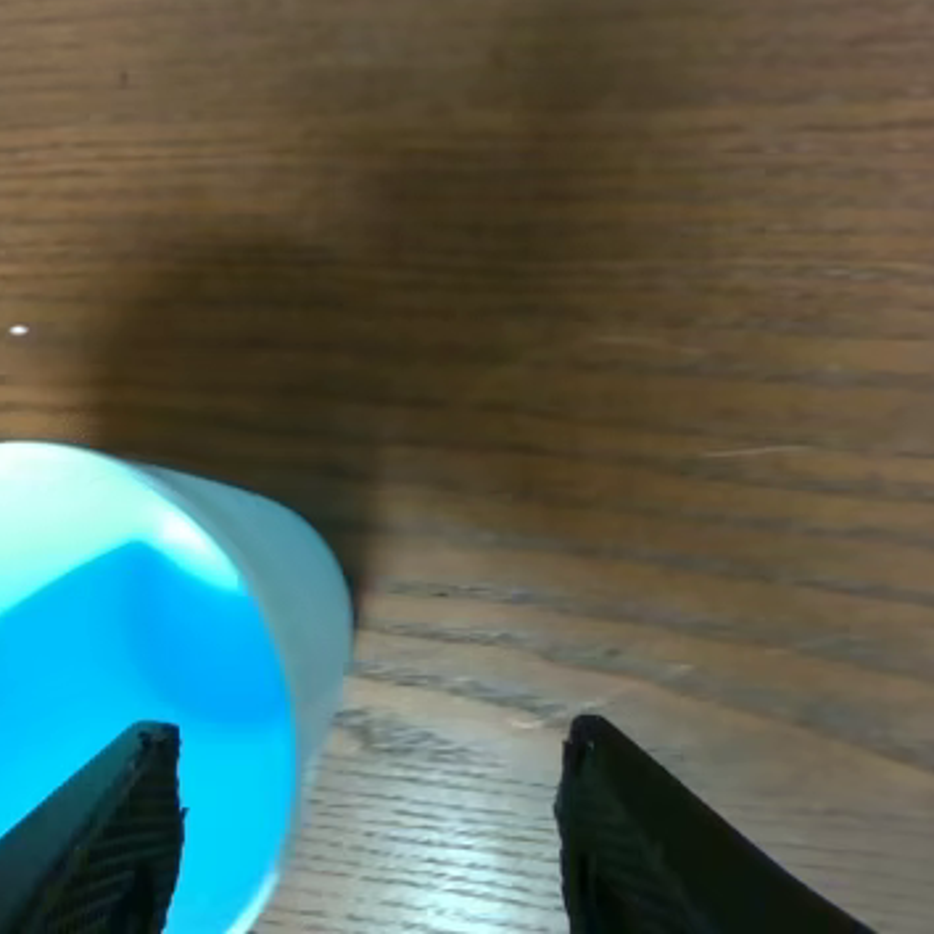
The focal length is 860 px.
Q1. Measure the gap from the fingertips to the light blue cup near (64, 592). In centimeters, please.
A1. 10 cm

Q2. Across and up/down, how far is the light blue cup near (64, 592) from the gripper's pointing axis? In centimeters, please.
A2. 6 cm to the left; 3 cm down

